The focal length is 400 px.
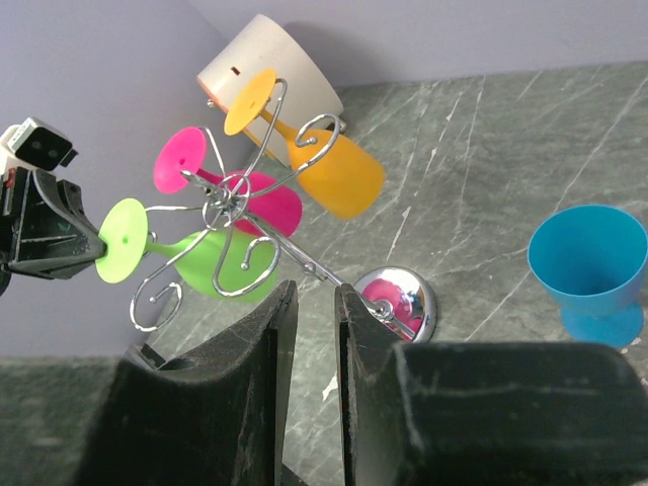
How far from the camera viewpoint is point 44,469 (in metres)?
0.028

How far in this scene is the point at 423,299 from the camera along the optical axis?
537 mm

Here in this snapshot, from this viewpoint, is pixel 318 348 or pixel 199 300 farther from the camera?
pixel 199 300

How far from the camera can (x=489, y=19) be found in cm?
59.1

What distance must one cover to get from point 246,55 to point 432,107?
0.342 metres

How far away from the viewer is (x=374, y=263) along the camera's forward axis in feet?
2.080

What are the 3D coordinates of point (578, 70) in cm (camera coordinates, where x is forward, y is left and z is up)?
(58.8, -36.9, 25.4)

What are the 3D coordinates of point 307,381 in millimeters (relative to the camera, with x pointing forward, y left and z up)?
(602, 37, -213)

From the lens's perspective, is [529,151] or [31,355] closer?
[529,151]

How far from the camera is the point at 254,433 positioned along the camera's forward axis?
67 millimetres

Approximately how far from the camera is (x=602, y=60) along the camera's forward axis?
56.8 cm

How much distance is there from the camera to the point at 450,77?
0.732 m

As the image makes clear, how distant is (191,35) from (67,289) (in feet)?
1.968

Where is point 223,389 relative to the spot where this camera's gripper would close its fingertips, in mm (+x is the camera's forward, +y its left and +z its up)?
(-99, 11, -2)

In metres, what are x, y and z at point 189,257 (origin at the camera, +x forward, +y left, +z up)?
(0.382, 0.136, -0.017)

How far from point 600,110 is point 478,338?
35.7 centimetres

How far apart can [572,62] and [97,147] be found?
0.852 meters

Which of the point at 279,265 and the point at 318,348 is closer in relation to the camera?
the point at 318,348

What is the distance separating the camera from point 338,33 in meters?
0.761

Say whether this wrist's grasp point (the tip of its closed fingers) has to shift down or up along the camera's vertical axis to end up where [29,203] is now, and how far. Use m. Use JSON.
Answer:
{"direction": "up", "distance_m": 0.052}

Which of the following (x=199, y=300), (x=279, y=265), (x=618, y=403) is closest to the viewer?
(x=618, y=403)

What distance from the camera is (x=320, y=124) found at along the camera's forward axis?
772 mm

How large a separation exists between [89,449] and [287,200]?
0.442 meters

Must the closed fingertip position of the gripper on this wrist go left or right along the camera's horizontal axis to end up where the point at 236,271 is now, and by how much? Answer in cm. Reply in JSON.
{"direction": "left", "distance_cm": 9.7}

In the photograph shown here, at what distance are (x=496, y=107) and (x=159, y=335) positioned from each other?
803mm

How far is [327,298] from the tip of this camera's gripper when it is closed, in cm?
51.0

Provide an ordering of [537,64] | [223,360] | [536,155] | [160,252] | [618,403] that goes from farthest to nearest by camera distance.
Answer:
[537,64]
[536,155]
[160,252]
[223,360]
[618,403]
